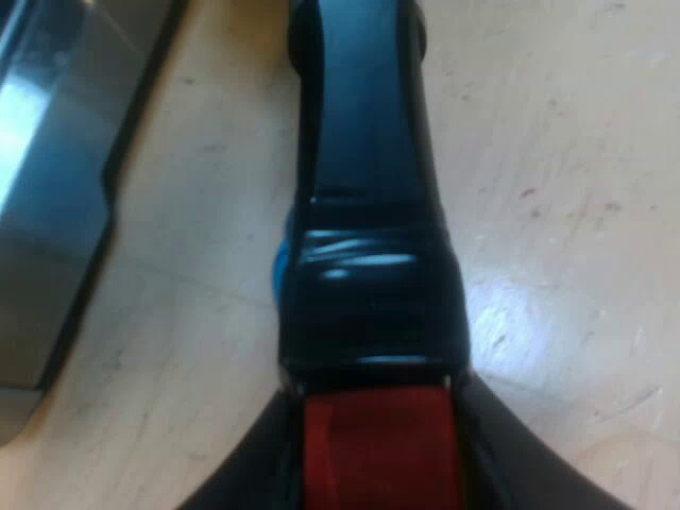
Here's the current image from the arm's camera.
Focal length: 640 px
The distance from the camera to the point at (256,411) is 9.9 centimeters.
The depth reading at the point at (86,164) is 18.3 centimeters.
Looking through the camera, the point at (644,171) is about 20.9 centimeters away.
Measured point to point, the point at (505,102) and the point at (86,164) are 13.3 centimeters apart.
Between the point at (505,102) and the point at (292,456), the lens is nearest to the point at (292,456).
